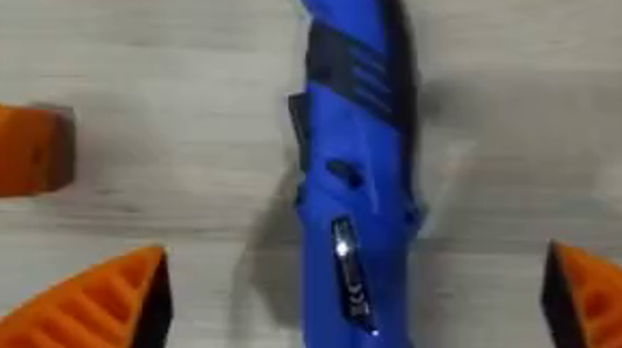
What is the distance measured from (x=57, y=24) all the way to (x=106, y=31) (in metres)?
0.024

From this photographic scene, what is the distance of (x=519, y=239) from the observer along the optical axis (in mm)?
367

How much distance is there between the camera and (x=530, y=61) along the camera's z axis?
0.366m

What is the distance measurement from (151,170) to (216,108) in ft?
0.141

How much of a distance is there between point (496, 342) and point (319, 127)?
0.441ft

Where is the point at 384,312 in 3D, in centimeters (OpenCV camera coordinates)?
(3.1, 5.9, 33.1)

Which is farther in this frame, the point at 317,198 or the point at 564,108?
the point at 564,108

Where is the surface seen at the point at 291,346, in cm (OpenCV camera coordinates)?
(-0.9, 8.4, 37.5)

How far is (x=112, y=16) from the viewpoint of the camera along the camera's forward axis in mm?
380

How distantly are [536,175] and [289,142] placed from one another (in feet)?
0.385

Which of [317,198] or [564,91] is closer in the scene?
[317,198]

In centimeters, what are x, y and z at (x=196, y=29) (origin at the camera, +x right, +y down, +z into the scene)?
(-5.3, -6.8, 37.7)

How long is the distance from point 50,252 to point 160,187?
0.062 meters

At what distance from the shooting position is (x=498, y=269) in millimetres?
368

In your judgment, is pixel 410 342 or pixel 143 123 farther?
pixel 143 123

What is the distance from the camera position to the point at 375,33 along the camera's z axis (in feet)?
1.102

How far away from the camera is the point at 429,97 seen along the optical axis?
370 millimetres

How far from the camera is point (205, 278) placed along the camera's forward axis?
37.8cm

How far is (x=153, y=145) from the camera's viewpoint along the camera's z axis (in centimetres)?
37.9

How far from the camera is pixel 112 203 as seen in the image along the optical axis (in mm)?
381

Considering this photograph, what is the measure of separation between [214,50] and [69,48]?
6.9 centimetres
